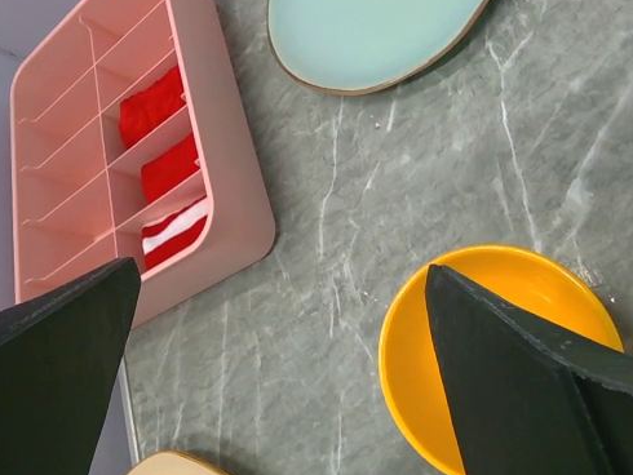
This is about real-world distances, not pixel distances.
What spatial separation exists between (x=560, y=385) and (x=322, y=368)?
0.29 meters

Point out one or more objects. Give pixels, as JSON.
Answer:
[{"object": "orange bowl", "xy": [425, 346]}]

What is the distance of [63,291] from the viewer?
113 mm

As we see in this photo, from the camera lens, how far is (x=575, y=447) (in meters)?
0.07

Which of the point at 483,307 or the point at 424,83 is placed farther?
the point at 424,83

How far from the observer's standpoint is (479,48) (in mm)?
332

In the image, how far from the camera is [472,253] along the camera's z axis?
254 mm

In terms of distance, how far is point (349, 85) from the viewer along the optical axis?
359 mm

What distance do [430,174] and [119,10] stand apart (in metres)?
0.35

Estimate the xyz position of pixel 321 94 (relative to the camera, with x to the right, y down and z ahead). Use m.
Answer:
(0.004, -0.114, 0.398)

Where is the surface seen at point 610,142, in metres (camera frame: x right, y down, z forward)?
(0.163, -0.053, 0.281)

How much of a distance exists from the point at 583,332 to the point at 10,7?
0.64m

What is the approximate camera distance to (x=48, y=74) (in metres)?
0.51

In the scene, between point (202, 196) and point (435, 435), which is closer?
point (435, 435)

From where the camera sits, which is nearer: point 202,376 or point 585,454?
point 585,454

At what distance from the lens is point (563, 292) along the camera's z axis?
0.24m

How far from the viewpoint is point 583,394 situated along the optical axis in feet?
0.23

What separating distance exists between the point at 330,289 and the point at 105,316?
245 millimetres
